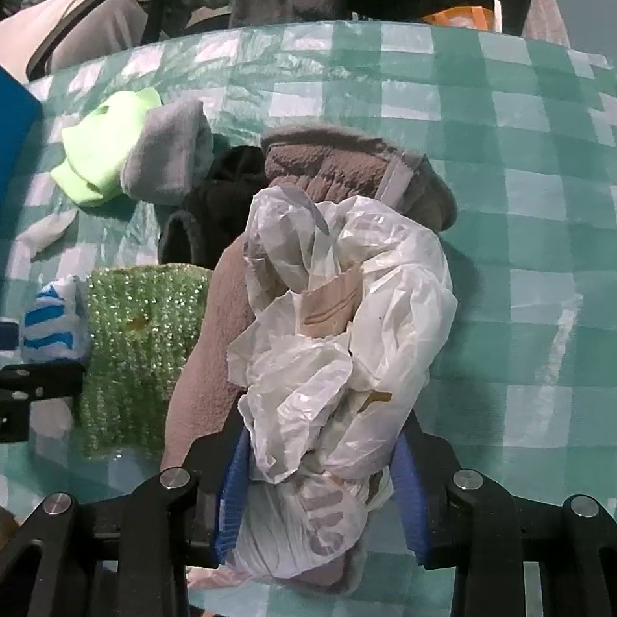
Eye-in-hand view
What would you say the width of the crumpled white plastic bag is? -> About 4.9 cm.
What is the direct line distance between the brown fleece garment at (201, 364) and the crumpled white plastic bag at (343, 326)? -> About 7.7 cm.
Does the brown fleece garment or the crumpled white plastic bag sit farther from the camera? -> The brown fleece garment.
